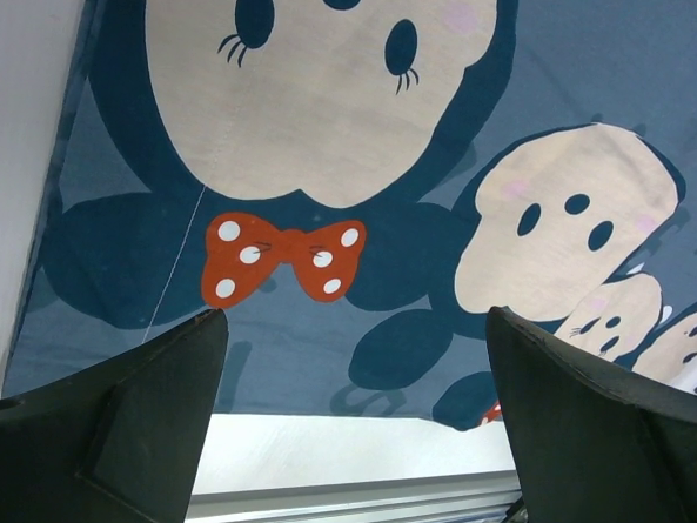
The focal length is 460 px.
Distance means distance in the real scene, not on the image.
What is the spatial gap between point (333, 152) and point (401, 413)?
8.59 inches

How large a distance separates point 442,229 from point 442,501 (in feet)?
1.173

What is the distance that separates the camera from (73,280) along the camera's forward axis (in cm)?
18.4

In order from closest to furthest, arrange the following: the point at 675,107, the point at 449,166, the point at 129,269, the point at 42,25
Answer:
1. the point at 42,25
2. the point at 129,269
3. the point at 449,166
4. the point at 675,107

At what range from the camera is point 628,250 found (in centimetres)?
29.8

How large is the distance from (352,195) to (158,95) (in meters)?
0.088

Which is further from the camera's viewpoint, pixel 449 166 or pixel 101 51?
pixel 449 166

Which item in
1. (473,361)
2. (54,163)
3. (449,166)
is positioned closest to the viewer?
(54,163)

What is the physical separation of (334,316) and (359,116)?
111mm

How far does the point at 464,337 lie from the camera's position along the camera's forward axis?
30.5 centimetres

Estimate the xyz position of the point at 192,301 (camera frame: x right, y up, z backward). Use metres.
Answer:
(-0.072, -0.018, -0.211)

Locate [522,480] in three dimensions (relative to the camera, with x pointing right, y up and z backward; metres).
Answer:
(0.044, -0.056, -0.116)

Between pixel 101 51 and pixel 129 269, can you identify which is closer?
pixel 101 51

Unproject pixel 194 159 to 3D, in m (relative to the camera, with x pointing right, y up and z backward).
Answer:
(-0.058, 0.038, -0.172)

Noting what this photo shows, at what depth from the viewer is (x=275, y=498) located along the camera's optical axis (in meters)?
0.354

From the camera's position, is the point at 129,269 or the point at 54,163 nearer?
the point at 54,163

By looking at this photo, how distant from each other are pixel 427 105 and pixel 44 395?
16.6cm

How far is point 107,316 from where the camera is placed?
20.0 cm

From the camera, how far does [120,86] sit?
0.149 metres

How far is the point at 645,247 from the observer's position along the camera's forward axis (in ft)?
1.017

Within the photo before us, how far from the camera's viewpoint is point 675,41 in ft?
0.703

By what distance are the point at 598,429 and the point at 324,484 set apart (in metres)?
0.332

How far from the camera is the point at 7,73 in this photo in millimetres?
138
